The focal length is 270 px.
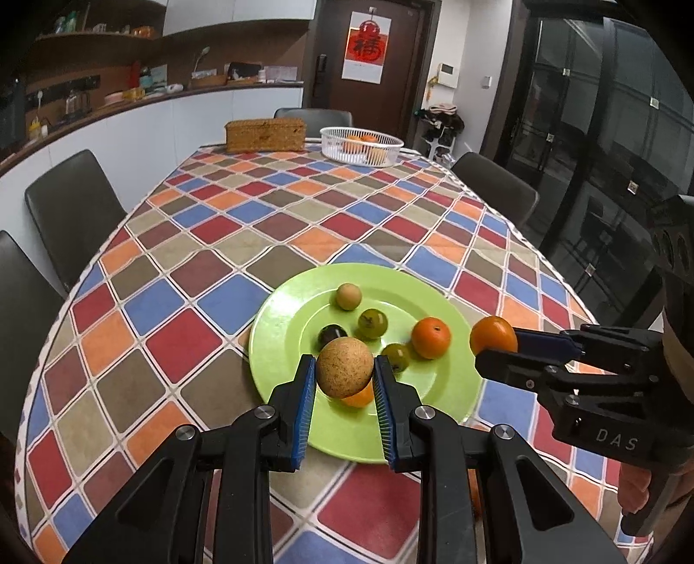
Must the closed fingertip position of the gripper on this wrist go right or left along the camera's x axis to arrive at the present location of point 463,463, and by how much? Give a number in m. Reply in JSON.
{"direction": "right", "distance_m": 0.031}

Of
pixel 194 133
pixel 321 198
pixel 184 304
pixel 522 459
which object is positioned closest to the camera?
pixel 522 459

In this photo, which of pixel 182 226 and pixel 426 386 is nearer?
pixel 426 386

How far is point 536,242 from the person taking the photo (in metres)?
1.329

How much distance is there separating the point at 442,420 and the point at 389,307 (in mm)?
222

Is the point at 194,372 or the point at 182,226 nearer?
the point at 194,372

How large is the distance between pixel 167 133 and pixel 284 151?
1210mm

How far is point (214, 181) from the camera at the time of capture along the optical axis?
52.2 cm

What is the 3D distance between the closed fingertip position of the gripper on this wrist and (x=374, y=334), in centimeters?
12.0

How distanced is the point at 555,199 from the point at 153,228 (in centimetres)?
179.4

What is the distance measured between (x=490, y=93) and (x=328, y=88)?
126.1 cm

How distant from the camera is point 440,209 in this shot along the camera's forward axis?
0.541 metres

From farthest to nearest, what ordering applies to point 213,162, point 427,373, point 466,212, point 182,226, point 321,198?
point 213,162 > point 466,212 > point 321,198 > point 182,226 > point 427,373

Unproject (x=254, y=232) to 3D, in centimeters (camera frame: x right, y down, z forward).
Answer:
(-13.4, -9.4, 37.8)

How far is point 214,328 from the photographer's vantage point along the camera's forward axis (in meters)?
0.246

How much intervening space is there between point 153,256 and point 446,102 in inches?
94.81

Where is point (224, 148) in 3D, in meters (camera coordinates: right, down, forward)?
(-0.412, -0.506, 0.754)

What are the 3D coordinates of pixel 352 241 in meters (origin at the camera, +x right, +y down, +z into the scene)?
(0.013, -0.079, 0.389)

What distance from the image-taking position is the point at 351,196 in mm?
514

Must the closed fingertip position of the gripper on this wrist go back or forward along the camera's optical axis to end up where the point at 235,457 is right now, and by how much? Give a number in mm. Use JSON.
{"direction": "back", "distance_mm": 73}

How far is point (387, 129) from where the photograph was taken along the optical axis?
204.2 cm

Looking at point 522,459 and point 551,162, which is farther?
point 551,162

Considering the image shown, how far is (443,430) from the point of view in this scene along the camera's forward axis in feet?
0.222

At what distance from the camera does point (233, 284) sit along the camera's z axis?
29.4 centimetres

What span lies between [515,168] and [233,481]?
203.1 centimetres

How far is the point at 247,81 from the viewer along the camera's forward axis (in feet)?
4.181

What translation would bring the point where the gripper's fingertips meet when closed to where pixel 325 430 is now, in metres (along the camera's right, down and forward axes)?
(-0.013, 0.064, 0.047)
